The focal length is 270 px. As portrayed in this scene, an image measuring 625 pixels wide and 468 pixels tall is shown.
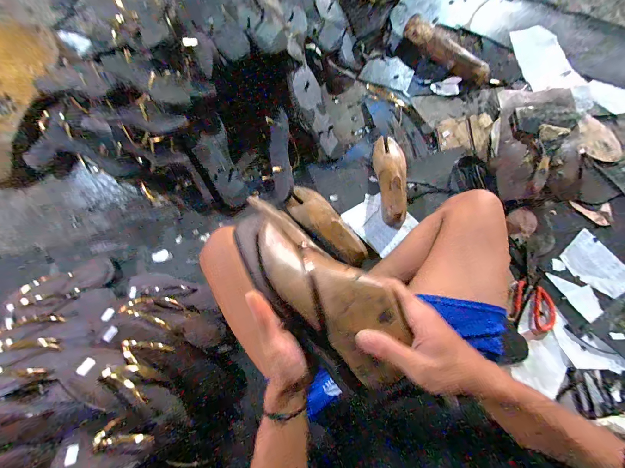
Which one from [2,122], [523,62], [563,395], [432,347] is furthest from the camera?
[523,62]

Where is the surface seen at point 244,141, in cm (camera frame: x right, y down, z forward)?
(-16.5, -22.6, 65.1)

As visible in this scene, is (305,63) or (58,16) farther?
(58,16)

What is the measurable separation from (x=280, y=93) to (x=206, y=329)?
1.865 feet

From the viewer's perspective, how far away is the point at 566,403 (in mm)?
555

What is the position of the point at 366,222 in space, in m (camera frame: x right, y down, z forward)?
(0.129, -0.028, 0.636)

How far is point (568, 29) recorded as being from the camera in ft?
2.524

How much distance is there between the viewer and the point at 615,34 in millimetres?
740

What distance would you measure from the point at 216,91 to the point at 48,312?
59.8cm

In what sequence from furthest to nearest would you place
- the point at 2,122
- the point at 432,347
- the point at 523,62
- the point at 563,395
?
the point at 523,62 > the point at 2,122 > the point at 563,395 > the point at 432,347

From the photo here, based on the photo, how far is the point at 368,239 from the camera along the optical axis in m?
0.628

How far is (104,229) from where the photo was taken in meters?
0.666

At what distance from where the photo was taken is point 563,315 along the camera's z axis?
0.590 meters

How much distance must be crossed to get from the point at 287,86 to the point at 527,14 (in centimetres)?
78.6

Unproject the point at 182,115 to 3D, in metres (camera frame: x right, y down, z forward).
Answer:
(-0.281, -0.257, 0.579)

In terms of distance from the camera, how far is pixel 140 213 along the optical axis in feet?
2.203

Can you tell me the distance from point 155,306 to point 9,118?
603mm

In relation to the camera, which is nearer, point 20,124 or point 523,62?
point 20,124

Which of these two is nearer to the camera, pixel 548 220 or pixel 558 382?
pixel 558 382

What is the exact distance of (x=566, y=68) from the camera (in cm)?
73.6

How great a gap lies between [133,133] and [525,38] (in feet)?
3.463

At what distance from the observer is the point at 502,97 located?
2.041ft

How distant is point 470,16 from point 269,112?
674 mm
